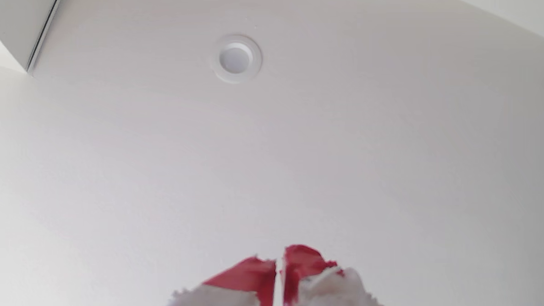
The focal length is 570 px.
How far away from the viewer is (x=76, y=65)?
86.6 cm

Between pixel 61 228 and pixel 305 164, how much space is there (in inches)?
15.45

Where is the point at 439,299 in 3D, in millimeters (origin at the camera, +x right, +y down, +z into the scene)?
(274, 236, 850)

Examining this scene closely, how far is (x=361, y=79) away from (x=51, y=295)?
60.5cm

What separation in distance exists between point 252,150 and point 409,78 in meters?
0.293

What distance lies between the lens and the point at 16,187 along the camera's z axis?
82.5cm

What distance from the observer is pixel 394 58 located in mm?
921

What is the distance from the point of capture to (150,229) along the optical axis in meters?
0.834

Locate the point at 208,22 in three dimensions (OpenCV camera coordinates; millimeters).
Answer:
(-102, -214, 900)

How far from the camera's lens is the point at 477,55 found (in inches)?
37.10

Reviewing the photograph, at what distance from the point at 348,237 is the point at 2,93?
60.8 centimetres

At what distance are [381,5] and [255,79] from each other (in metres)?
0.264

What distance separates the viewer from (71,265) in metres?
0.813

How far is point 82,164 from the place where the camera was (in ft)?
2.760

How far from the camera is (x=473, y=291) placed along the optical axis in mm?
858

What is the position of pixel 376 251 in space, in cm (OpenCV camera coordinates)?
(16.4, 15.3, 85.5)

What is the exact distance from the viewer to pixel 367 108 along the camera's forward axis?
898 millimetres

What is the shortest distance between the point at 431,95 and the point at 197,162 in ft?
1.319
